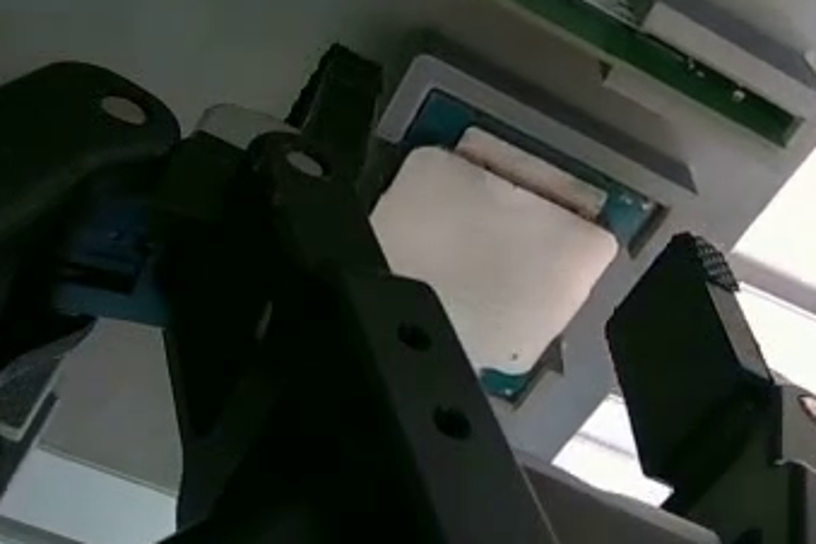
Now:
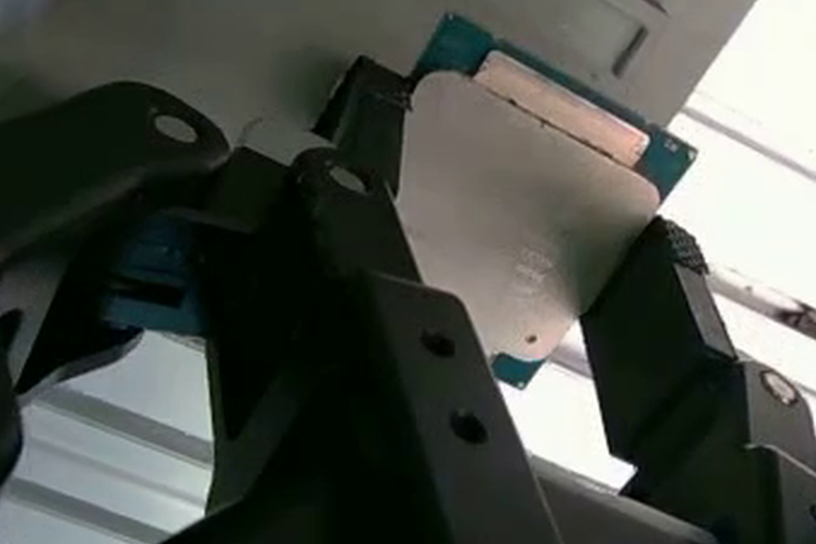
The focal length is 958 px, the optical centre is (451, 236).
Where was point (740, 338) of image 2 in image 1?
hidden
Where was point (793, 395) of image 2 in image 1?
on the gripper
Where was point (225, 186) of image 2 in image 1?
on the gripper
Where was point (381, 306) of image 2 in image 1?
on the gripper
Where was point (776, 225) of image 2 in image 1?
out of view
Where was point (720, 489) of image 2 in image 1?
on the gripper
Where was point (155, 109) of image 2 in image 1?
on the gripper
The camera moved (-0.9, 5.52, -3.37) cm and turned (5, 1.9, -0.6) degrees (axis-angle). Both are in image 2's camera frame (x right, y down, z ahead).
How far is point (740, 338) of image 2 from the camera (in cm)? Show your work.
Match in image 1: hidden, so can't triangulate
Depth by eye ≈ 26.5 cm
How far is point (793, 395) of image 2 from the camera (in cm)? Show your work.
Match in image 1: it moves with the camera, so can't triangulate
Depth by eye ≈ 12.4 cm
